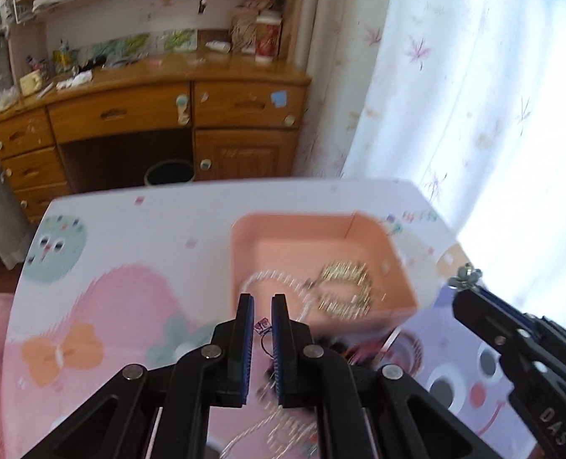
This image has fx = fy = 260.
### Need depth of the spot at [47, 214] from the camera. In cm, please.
27.3

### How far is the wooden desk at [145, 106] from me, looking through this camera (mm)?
612

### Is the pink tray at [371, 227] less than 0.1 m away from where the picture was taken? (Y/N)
N.

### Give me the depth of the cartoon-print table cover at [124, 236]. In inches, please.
11.0

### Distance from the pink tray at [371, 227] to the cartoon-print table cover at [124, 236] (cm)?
30.7

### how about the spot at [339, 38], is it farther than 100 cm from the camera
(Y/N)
N.

